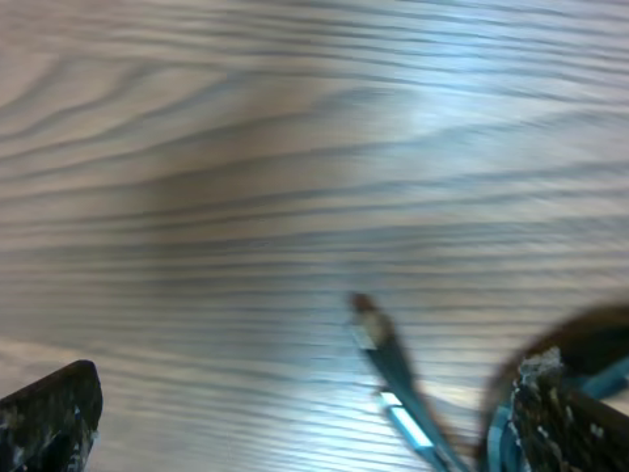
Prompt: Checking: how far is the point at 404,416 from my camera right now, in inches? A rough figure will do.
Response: 8 inches

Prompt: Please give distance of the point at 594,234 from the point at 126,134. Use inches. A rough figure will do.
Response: 7 inches

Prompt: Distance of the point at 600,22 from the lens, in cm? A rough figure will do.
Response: 14 centimeters

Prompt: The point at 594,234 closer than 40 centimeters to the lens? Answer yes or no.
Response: yes

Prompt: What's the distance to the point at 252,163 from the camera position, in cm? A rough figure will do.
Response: 16 centimeters

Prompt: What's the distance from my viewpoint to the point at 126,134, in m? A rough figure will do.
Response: 0.16 meters

